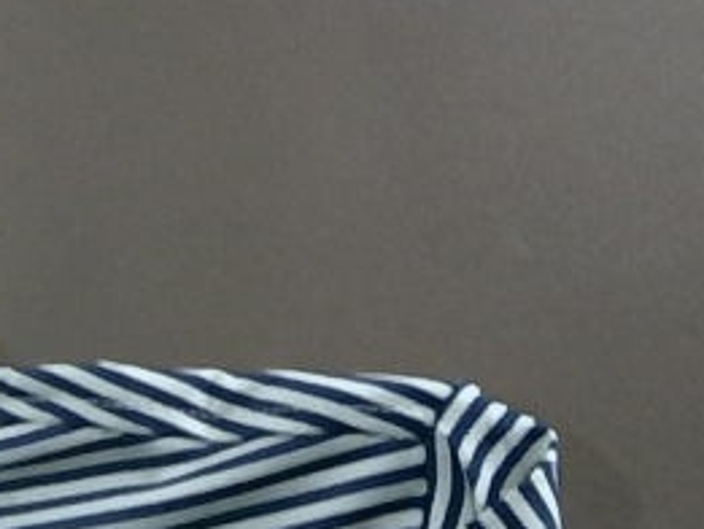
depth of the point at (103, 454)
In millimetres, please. It's about 276 millimetres away.
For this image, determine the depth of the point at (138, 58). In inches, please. 11.8 inches or so.
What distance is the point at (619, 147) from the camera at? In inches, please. About 10.4 inches from the camera.
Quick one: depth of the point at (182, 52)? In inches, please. 11.7 inches, roughly.
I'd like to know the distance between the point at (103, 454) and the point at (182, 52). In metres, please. roughly 0.096 metres
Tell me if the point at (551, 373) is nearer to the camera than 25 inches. Yep
